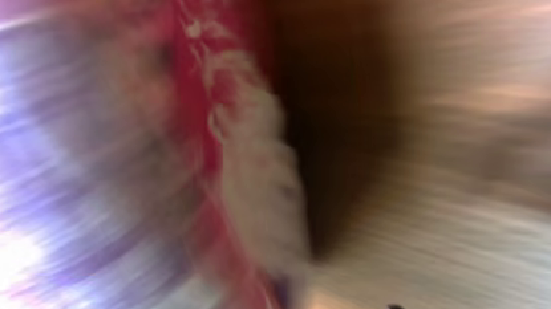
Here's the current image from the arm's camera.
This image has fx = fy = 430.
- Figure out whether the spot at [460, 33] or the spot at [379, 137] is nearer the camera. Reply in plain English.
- Of the spot at [379, 137] and the spot at [460, 33], the one in front from the camera's view is the spot at [460, 33].
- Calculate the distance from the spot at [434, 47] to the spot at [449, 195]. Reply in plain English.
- Straight-line distance, the spot at [434, 47] to the spot at [449, 195]: 3.7 cm.
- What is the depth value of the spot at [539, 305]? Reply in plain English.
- The spot at [539, 305] is at a depth of 10.3 cm.
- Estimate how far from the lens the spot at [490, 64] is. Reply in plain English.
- In camera coordinates, the spot at [490, 64] has a depth of 9.1 cm.
